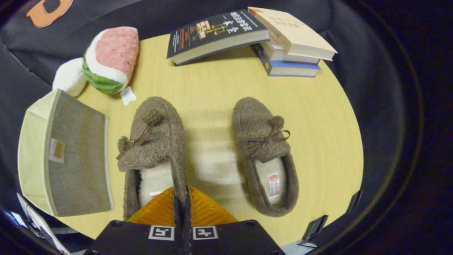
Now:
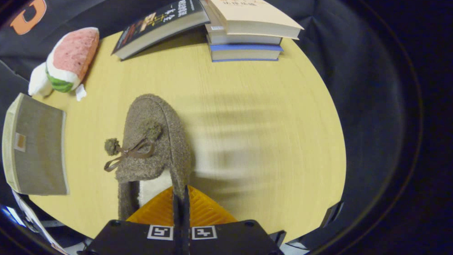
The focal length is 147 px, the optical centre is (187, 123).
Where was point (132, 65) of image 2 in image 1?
[190, 71]
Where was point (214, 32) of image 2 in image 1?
[275, 50]
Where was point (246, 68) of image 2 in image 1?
[294, 83]
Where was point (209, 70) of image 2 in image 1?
[266, 82]
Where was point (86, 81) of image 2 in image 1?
[132, 83]
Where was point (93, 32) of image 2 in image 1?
[134, 32]
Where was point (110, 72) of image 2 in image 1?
[164, 77]
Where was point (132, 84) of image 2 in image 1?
[196, 91]
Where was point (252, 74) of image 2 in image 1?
[299, 89]
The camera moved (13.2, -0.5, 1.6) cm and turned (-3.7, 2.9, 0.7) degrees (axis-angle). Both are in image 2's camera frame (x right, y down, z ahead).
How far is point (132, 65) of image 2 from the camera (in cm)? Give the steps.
Match in image 1: (190, 71)
Lens distortion: too large to triangulate
Depth ≈ 33.3 cm
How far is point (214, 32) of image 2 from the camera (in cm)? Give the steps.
Match in image 1: (275, 50)
Lens distortion: too large to triangulate
Depth ≈ 22.1 cm
